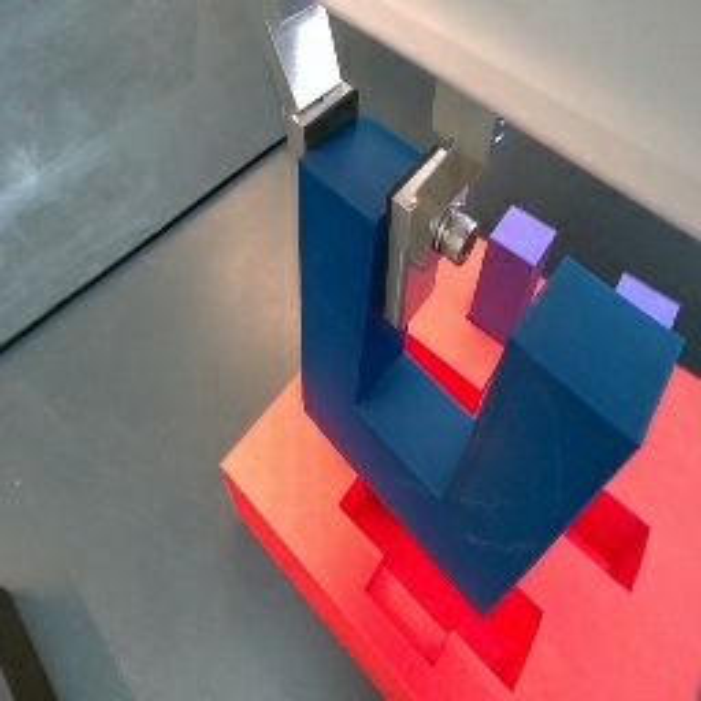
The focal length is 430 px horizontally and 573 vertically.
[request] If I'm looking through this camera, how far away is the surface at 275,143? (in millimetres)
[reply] 486 millimetres
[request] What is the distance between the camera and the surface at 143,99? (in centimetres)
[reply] 41.2 centimetres
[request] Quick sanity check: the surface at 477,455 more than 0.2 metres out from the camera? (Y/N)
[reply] N
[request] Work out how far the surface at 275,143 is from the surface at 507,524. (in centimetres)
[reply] 43.6 centimetres
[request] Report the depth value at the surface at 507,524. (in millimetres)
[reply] 130 millimetres
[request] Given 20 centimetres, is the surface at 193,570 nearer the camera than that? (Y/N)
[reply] N
